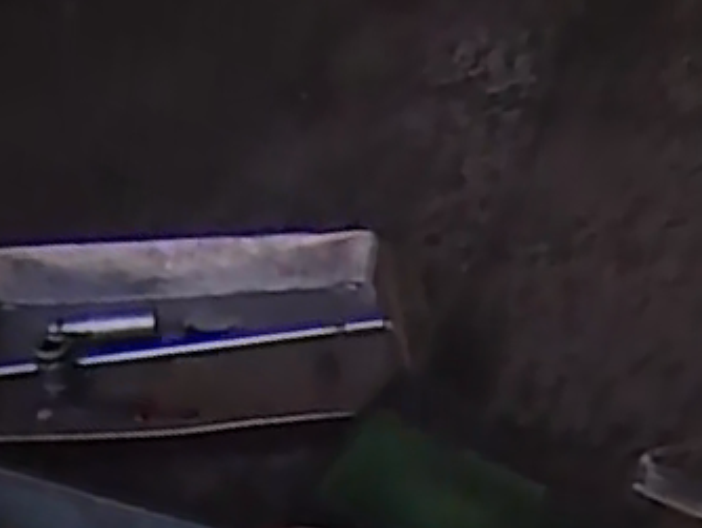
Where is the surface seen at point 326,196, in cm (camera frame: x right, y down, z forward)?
(-2.8, -8.0, 144.8)

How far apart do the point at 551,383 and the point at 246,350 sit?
0.756 feet

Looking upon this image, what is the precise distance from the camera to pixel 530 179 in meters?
1.244

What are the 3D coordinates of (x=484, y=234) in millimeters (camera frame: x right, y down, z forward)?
(122, -27, 1096)

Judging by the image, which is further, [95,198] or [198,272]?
[95,198]

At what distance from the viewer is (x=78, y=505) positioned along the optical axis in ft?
2.393

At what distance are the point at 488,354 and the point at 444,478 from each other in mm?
232

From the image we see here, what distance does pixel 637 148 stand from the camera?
47.21 inches

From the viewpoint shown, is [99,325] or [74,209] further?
[74,209]

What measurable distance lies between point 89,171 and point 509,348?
0.842 meters

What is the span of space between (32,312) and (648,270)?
51.8cm

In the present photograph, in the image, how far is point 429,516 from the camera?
0.731 metres

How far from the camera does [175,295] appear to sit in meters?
0.998

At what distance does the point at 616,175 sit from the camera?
46.02 inches

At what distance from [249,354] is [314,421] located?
0.126m

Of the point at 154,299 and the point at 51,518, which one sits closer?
the point at 51,518

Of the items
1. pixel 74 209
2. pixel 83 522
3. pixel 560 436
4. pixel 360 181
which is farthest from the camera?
pixel 74 209

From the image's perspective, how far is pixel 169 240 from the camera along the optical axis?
3.251 feet

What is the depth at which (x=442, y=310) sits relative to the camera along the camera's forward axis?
1004 millimetres

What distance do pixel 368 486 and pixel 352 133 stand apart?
2.238ft

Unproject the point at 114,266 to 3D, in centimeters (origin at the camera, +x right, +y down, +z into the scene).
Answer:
(-18.9, 0.2, 99.2)

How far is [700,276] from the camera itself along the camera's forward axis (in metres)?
1.024

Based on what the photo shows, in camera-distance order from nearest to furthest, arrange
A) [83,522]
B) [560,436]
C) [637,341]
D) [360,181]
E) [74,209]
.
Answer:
[83,522], [560,436], [637,341], [360,181], [74,209]
